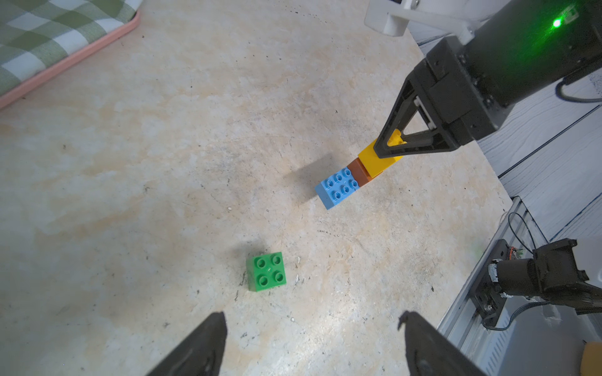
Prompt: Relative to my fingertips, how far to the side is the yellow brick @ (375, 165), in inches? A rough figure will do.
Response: 3 to the right

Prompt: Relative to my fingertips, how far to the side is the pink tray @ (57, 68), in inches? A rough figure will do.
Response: 10 to the left

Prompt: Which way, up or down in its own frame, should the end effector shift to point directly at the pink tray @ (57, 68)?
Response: up

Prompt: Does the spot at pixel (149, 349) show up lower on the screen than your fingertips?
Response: Yes

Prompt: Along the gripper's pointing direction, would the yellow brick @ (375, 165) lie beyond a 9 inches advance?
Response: No

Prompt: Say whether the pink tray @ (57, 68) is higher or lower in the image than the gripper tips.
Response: Higher

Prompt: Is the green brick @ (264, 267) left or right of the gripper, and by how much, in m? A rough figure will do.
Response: 0.04 to the left

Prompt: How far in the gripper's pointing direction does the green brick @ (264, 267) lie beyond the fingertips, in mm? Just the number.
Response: 96

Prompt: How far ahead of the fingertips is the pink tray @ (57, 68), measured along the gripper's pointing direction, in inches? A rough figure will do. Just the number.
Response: 7

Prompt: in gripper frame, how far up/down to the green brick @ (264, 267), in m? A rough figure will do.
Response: 0.06 down

